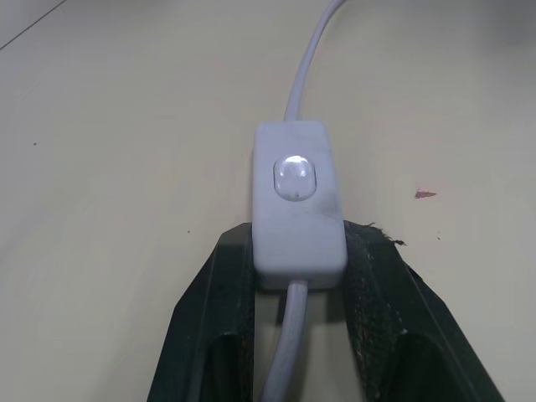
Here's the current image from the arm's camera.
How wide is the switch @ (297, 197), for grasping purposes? around 1.1 cm
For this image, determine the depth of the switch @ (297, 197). around 8.3 cm
